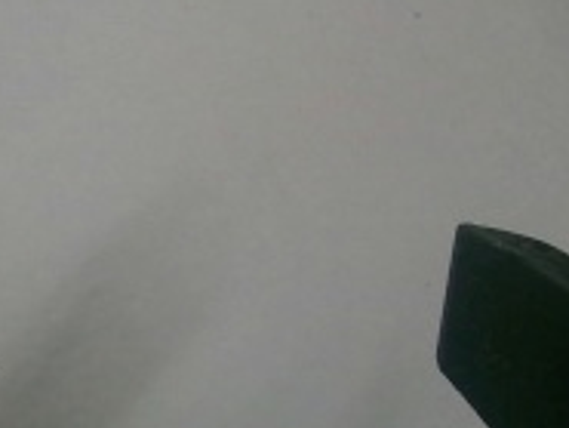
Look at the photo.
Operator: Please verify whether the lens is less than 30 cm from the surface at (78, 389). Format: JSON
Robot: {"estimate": true}
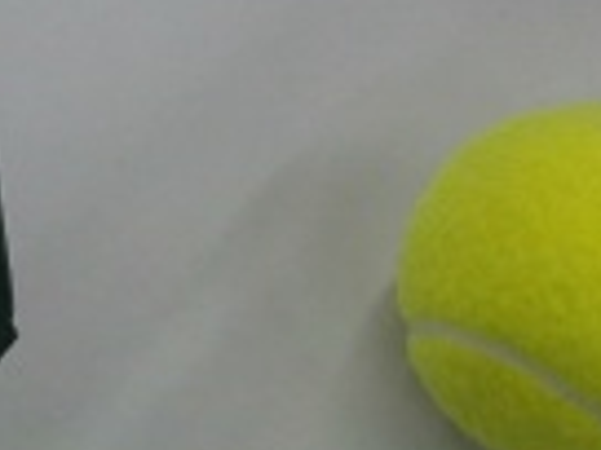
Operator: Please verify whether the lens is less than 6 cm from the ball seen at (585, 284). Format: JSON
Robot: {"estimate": false}
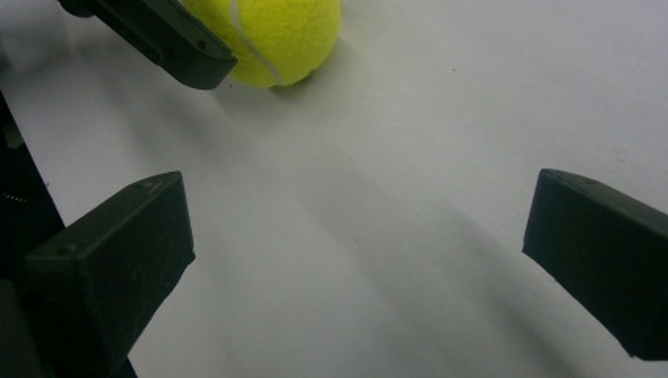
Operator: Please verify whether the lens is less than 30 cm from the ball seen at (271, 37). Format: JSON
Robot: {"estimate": true}
